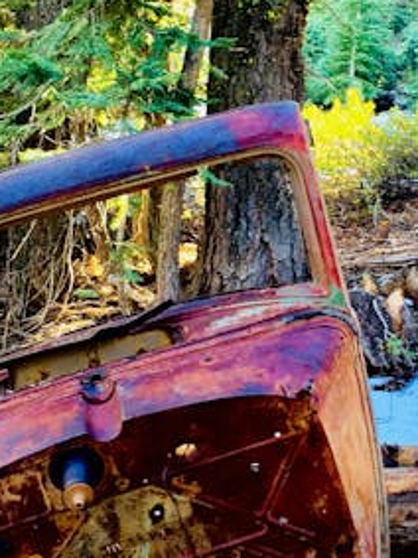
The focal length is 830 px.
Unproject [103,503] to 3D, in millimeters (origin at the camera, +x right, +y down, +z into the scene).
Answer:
(-271, 583, 2168)

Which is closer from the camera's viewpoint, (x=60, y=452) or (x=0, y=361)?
(x=60, y=452)

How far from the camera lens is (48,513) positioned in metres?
2.08

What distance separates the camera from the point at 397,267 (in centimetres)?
848

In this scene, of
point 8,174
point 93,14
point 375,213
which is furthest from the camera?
point 375,213

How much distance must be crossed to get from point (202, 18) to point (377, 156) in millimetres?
5623

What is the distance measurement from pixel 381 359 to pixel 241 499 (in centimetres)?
456

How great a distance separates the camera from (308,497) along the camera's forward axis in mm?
2213

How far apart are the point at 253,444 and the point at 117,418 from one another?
0.35m

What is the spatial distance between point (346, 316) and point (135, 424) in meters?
0.78

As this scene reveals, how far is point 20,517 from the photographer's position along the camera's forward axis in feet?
6.78

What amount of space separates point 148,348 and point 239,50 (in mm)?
4495

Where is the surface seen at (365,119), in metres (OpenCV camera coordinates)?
(2.27, -2.30, 11.82)

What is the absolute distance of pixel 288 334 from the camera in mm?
2363

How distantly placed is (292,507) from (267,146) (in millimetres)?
1077

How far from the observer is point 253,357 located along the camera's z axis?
2238 millimetres

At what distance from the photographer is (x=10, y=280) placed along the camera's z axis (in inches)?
299

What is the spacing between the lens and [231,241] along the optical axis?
6.84 metres

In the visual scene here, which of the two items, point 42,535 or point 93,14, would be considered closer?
point 42,535

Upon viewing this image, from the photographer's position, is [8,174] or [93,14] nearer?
[8,174]

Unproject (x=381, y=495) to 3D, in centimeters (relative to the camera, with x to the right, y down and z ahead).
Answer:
(59, 73, 278)

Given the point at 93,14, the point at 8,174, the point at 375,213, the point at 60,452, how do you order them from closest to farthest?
the point at 60,452 < the point at 8,174 < the point at 93,14 < the point at 375,213

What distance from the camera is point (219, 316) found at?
8.70 feet
